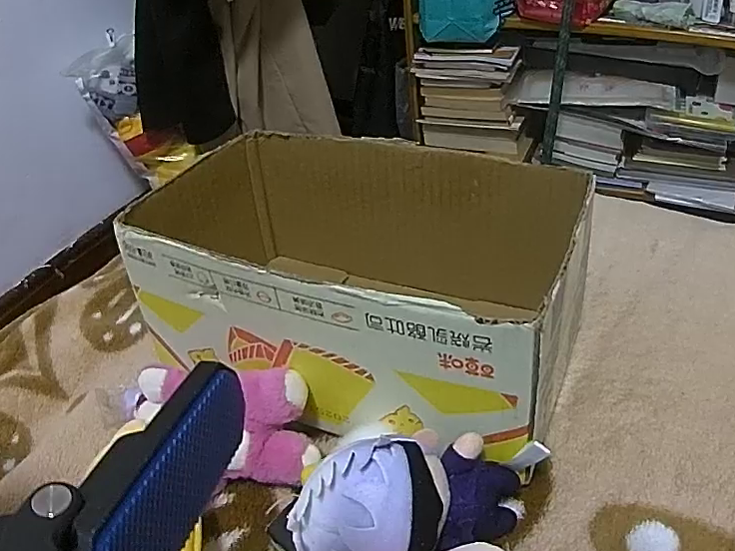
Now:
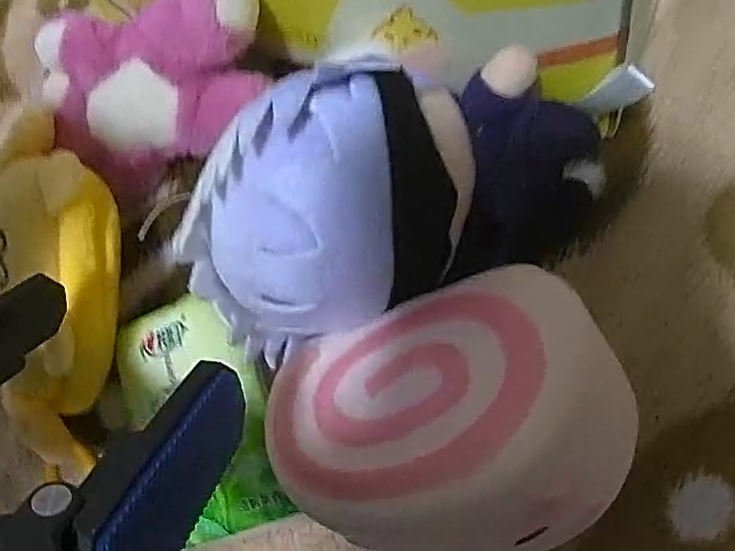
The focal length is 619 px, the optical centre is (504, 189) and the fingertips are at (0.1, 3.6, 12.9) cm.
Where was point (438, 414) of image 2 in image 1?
out of view
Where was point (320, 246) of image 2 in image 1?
[376, 526]
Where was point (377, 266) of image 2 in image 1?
[401, 543]
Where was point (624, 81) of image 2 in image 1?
[533, 450]
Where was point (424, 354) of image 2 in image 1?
out of view
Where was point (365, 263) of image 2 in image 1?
[395, 540]
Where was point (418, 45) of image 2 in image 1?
[410, 427]
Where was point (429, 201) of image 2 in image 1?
[429, 511]
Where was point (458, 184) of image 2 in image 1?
[443, 503]
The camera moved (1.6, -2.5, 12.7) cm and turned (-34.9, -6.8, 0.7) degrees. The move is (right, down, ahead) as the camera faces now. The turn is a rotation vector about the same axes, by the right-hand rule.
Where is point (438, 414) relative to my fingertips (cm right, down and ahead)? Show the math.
Same point in image 1: out of view, so can't triangulate
Depth ≈ 11.4 cm
Right of the camera ≈ -1.3 cm
Down from the camera ≈ 4.4 cm
Offset = (right, down, depth) - fingertips = (-1.3, 4.4, 11.4) - (0.1, 3.6, 12.9) = (-1.4, 0.8, -1.5) cm
Would closing now pinch that exact spot? yes
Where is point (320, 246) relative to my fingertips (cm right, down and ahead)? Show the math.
Same point in image 1: (376, 526)
Lens distortion: too large to triangulate
Depth ≈ 11.8 cm
Right of the camera = (x - centre x) × depth / focal length = (320 - 504) × 11.8 / 619 = -3.5 cm
Down from the camera = (y - centre y) × depth / focal length = (246 - 189) × 11.8 / 619 = 1.1 cm
Offset = (right, down, depth) - fingertips = (-3.5, 1.1, 11.8) - (0.1, 3.6, 12.9) = (-3.6, -2.5, -1.1) cm
Would closing now pinch that exact spot? no
